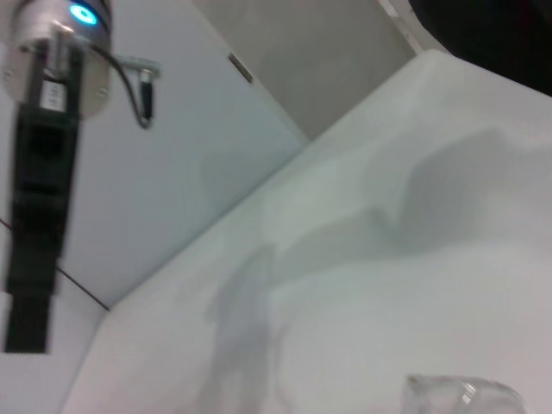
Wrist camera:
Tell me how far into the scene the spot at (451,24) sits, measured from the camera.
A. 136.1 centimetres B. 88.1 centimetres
B
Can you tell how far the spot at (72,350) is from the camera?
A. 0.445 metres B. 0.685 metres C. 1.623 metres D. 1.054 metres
B
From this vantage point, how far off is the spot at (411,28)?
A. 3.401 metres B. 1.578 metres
B
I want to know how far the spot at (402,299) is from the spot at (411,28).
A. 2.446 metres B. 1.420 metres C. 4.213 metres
B
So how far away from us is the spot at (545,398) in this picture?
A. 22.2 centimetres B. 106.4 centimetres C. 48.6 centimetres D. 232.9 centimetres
A
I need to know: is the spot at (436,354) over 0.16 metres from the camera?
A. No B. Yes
B
